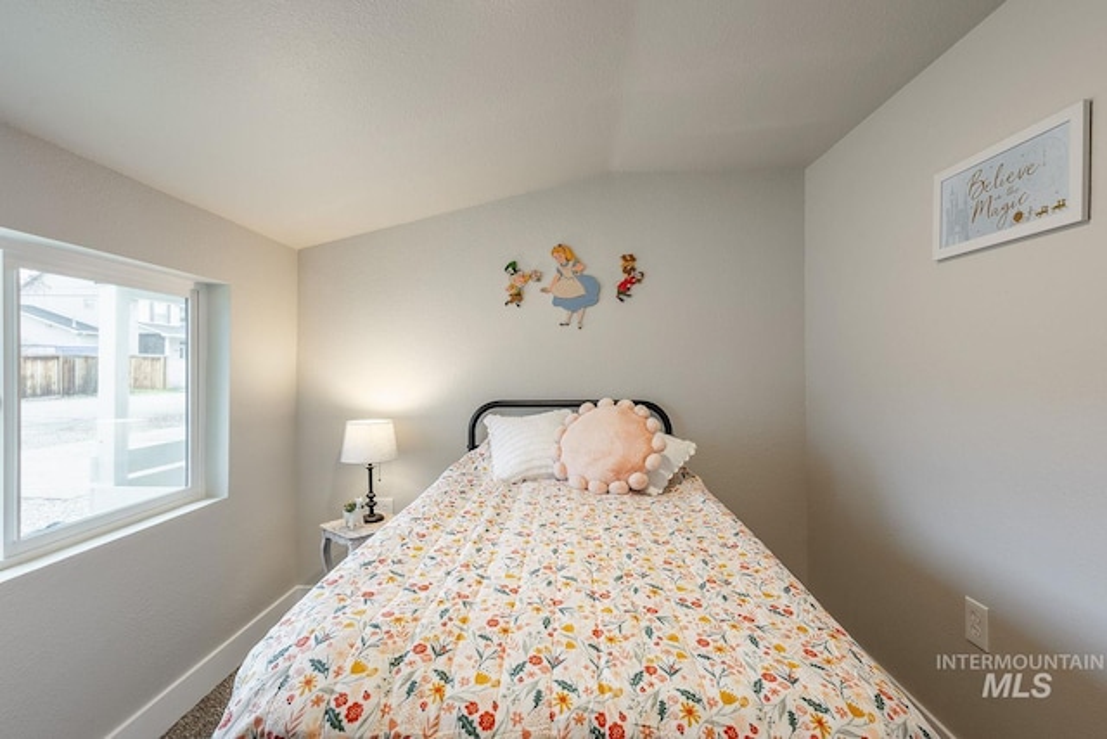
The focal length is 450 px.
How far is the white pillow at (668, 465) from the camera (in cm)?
196.3
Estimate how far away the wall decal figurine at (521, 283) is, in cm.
253.3
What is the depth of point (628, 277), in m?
2.48
